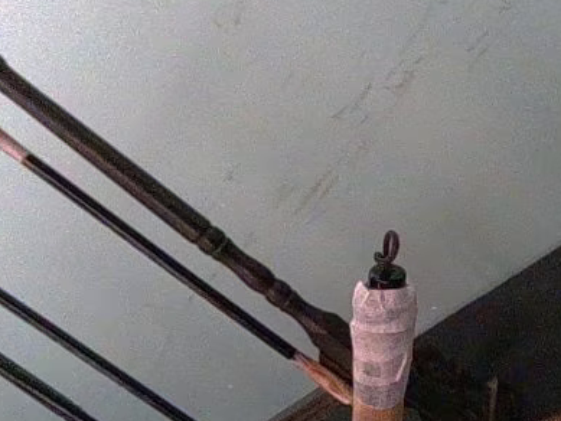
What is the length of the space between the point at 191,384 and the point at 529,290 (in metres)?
0.45

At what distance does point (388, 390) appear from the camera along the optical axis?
0.14 meters

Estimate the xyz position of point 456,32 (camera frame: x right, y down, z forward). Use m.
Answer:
(0.108, -0.109, 0.344)

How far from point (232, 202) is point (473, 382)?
0.26 meters

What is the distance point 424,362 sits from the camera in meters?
0.30

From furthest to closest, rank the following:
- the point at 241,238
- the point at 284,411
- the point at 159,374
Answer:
1. the point at 159,374
2. the point at 241,238
3. the point at 284,411

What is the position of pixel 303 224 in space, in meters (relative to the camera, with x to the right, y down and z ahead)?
(0.020, 0.012, 0.479)

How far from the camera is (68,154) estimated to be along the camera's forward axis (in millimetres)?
531

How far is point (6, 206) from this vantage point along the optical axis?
60.8 centimetres

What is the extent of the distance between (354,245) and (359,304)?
34.7 centimetres

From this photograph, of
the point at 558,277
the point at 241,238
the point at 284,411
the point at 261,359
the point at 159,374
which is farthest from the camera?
the point at 159,374

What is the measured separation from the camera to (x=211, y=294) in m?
0.28

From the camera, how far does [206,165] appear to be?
0.48 m

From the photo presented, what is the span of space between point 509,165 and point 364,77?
117mm

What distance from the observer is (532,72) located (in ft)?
1.11

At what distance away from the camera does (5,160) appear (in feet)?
1.85

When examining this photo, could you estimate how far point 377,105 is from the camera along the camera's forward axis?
0.39 metres

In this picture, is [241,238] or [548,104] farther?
[241,238]

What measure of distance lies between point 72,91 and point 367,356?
0.42m

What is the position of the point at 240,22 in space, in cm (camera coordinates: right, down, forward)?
(-2.6, -12.6, 39.4)

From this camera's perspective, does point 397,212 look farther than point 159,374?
No

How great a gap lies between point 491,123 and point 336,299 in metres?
0.22

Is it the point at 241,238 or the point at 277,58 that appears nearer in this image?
the point at 277,58
